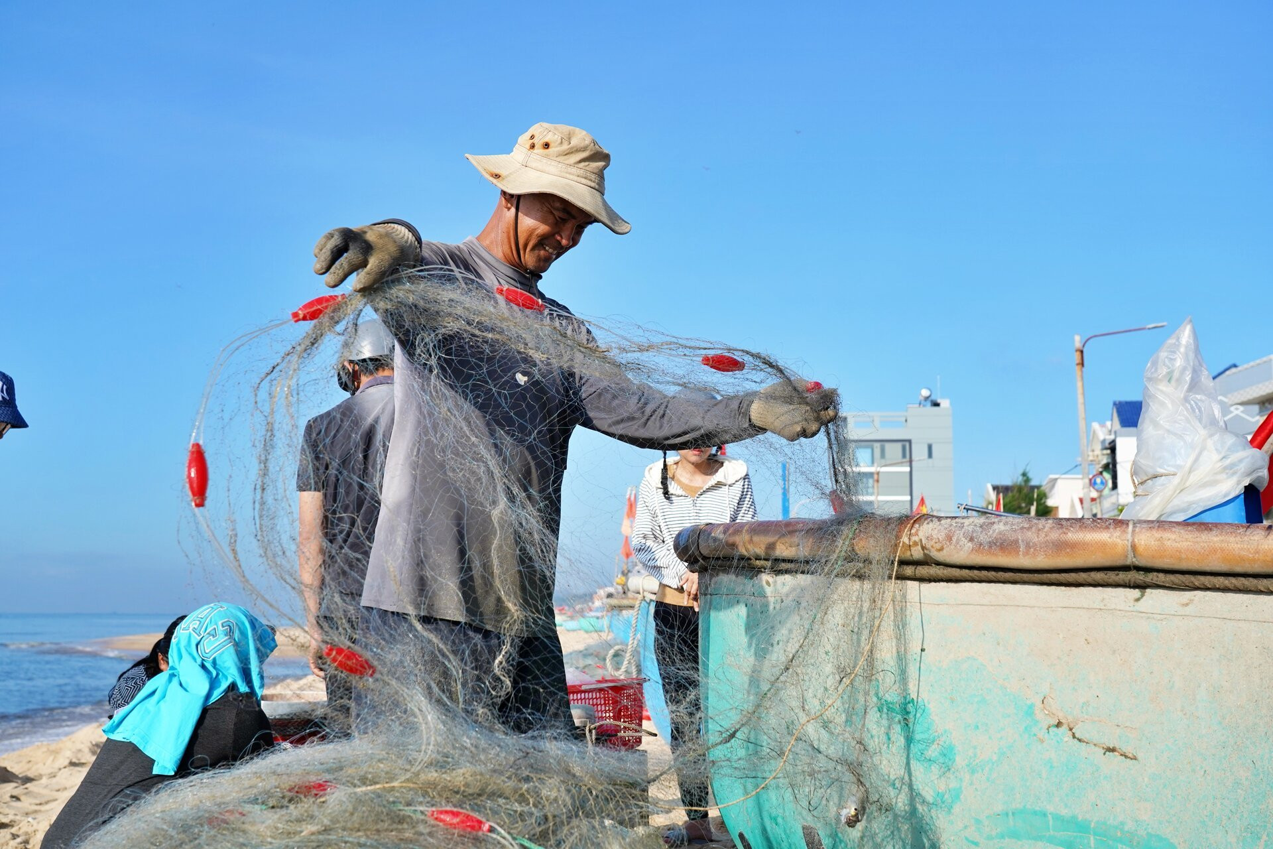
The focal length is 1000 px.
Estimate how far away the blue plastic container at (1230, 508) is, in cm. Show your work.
Edge pixels: (1185, 519), (1263, 519)
Physical size ≈ 32.5 cm
Size in pixels = 1263 - 1185 = 78 px
Depth = focal length · physical size / size in pixels = 1000 · 32.5 / 78 = 416.7 cm
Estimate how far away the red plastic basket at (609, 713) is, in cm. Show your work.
Edge pixels: (569, 702), (642, 702)
Physical size ≈ 30.1 cm
Size in pixels = 642 - 569 = 73 px
Depth = focal length · physical size / size in pixels = 1000 · 30.1 / 73 = 412.3 cm
